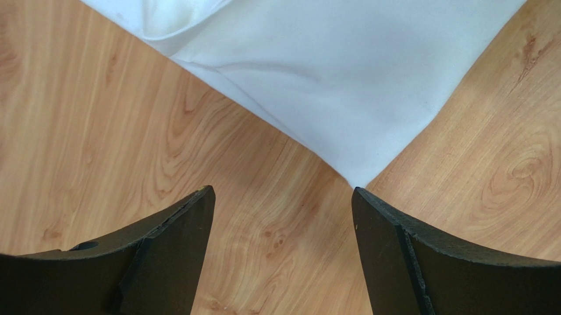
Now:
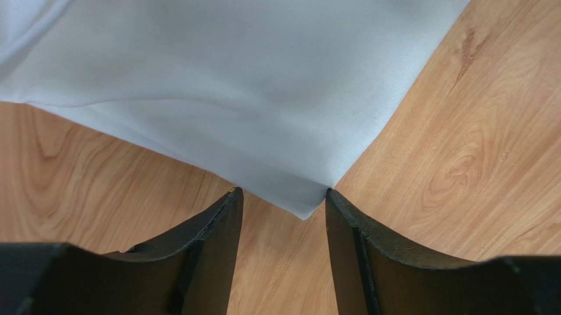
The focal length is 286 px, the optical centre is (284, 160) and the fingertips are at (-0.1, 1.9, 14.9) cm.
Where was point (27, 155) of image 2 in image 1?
[176, 108]
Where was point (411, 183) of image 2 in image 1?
[470, 178]
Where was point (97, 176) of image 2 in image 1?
[213, 129]
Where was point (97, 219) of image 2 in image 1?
[203, 165]
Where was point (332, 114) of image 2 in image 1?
[389, 94]
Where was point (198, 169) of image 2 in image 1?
[284, 134]
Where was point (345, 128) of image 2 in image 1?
[400, 110]
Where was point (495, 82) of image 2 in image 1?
[559, 86]
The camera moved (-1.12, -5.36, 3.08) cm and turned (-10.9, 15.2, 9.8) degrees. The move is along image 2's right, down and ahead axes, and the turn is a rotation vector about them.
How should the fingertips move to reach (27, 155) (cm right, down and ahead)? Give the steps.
Same point in image 1: (176, 108)
Lens distortion: small
Corrected for the turn = (176, 108) rotated by (10.9, -15.2, -9.8) degrees = (53, 67)
Parallax in y = 67 - 155 = -88 px
Pixels from centre = 67 - 160 = -93 px
Depth = (focal length × move down - pixels from centre × move ahead) / parallax = (286 × (-5.36) - (-93) × 3.08) / (-88) = (-1532.96 - (-286.44)) / (-88) = -1246.52 / (-88) = 14.2 cm
Right of the camera ≈ -13.0 cm
Down from the camera ≈ -0.2 cm
From the fingertips = (right, down, depth) - fingertips = (-13.0, -0.2, 14.2) - (-0.1, 1.9, 14.9) = (-12.9, -2.1, -0.7) cm
Is that point where the fingertips would close? no
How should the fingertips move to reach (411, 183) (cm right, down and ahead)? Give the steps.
Same point in image 1: (470, 178)
Lens distortion: small
Corrected for the turn = (470, 178) rotated by (10.9, -15.2, -9.8) degrees = (374, 102)
Parallax in y = 102 - 183 = -81 px
Pixels from centre = 102 - 160 = -58 px
Depth = (focal length × move down - pixels from centre × move ahead) / parallax = (286 × (-5.36) - (-58) × 3.08) / (-81) = (-1532.96 - (-178.64)) / (-81) = -1354.32 / (-81) = 16.7 cm
Right of the camera = (x - centre x) × depth / focal length = (411 - 284) × 16.7 / 286 = 7.4 cm
Down from the camera = (y - centre y) × depth / focal length = (183 - 160) × 16.7 / 286 = 1.3 cm
From the fingertips = (right, down, depth) - fingertips = (7.4, 1.3, 16.7) - (-0.1, 1.9, 14.9) = (7.5, -0.6, 1.8) cm
Is that point where the fingertips would close? no
